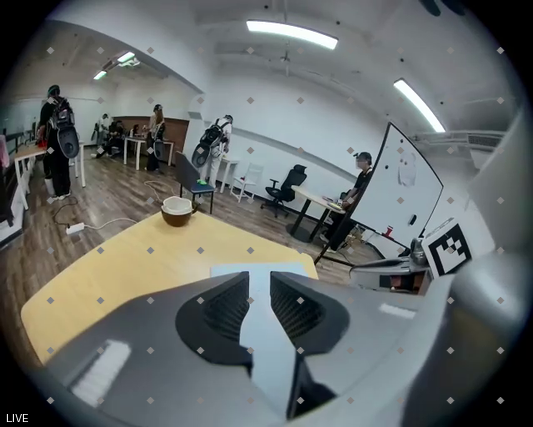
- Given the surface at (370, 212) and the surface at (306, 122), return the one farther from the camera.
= surface at (306, 122)
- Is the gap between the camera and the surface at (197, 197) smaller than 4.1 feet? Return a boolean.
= false
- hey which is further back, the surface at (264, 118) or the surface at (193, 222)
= surface at (264, 118)
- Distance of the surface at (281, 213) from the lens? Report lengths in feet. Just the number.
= 9.8
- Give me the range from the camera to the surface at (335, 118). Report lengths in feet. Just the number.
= 7.5
